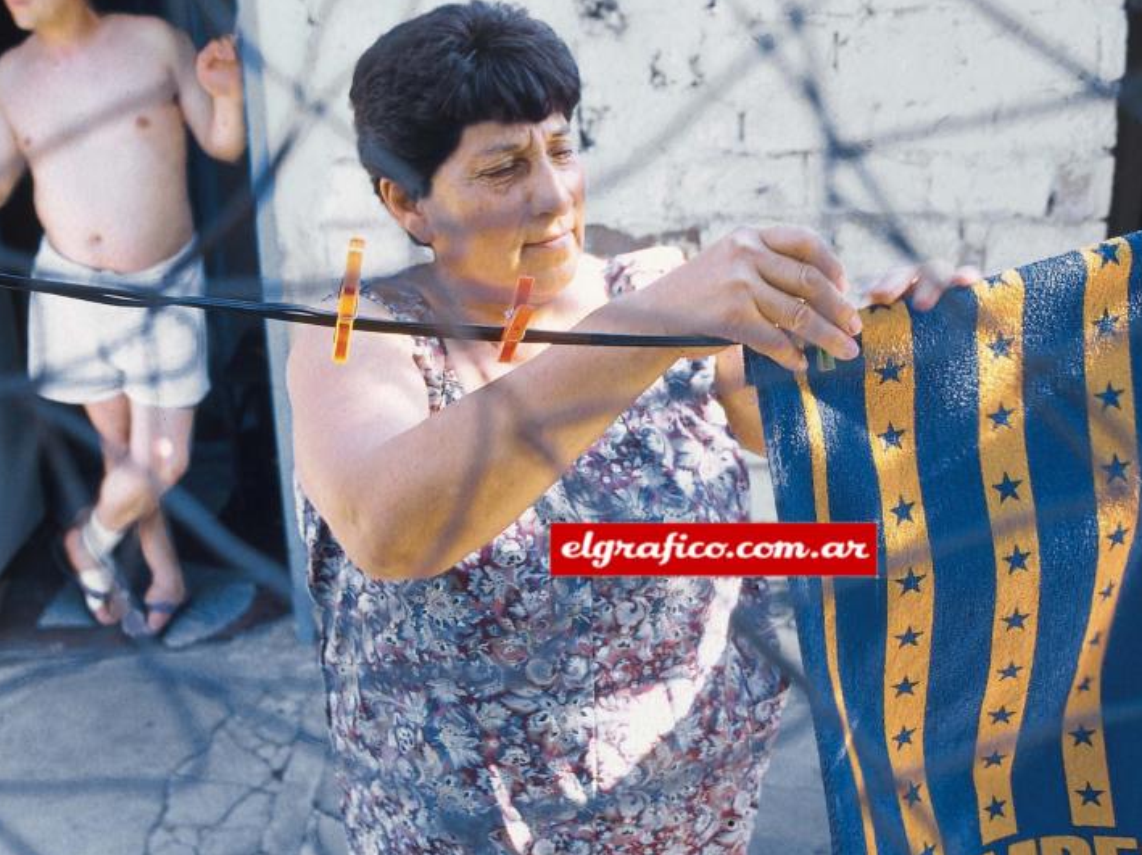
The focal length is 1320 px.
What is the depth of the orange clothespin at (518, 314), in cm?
82.9
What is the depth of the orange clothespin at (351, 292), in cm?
88.6
